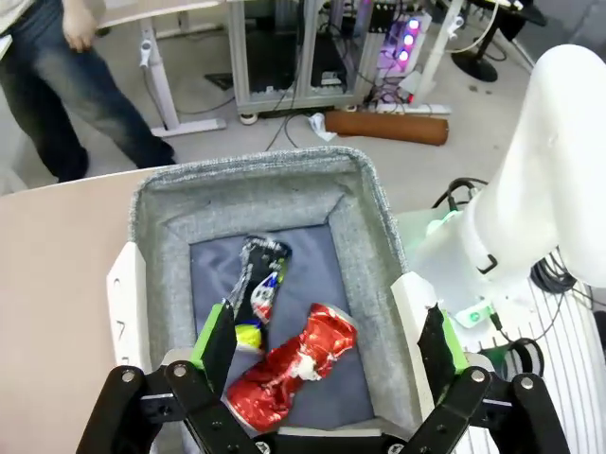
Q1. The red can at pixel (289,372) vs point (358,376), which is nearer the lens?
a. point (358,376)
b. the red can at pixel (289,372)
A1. b

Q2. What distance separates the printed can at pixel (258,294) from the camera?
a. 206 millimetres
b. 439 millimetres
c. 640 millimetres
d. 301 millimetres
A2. d

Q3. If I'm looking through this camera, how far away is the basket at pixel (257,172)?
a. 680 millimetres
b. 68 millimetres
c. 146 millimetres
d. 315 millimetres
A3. d

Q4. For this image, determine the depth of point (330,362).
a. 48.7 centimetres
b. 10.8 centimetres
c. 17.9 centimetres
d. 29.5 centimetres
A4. d

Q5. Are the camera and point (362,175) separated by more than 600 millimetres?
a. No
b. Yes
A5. a

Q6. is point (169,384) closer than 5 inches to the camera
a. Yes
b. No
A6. a

